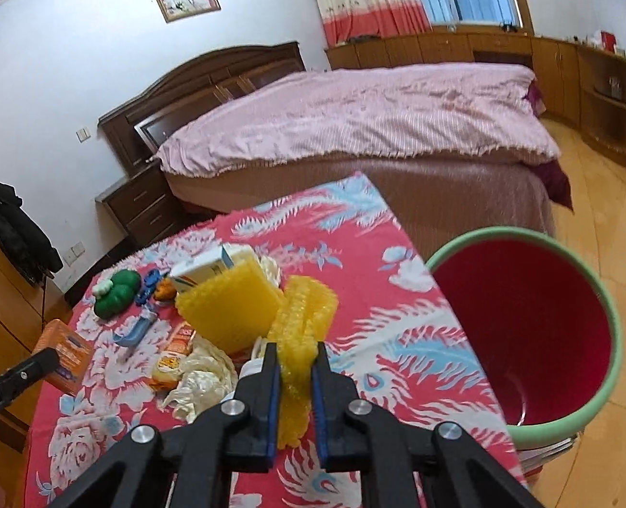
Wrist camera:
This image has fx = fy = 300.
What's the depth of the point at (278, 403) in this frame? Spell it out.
Eighty millimetres.

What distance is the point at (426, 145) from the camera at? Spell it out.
Six hundred sixty-nine millimetres.

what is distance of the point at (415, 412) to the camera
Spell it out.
One hundred sixty-eight millimetres.

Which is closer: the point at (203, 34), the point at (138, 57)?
The point at (138, 57).

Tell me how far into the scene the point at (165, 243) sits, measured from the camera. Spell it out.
Four hundred eighty-nine millimetres.

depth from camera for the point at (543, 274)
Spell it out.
Two hundred seventy-nine millimetres.

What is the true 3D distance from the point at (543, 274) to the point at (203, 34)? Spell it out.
Two thousand seven hundred thirty-four millimetres.

